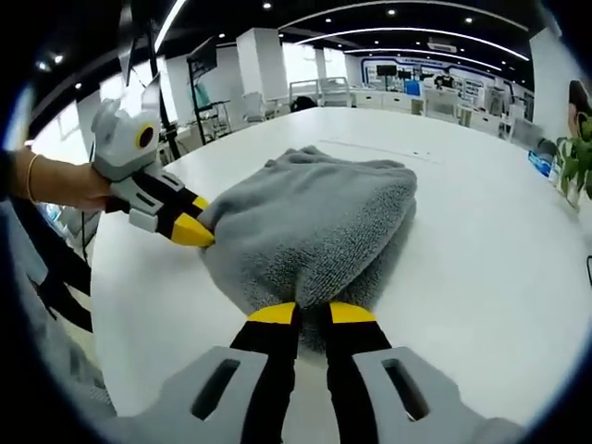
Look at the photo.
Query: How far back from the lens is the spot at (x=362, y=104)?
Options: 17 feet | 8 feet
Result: 8 feet
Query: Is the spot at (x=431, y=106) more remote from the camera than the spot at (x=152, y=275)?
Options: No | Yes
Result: Yes
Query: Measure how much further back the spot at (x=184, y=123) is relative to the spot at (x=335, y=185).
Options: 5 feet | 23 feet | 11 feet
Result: 11 feet
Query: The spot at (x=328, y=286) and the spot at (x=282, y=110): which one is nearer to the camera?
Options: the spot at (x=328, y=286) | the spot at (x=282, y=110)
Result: the spot at (x=328, y=286)
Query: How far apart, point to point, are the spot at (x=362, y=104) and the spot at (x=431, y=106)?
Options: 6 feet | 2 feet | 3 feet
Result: 3 feet
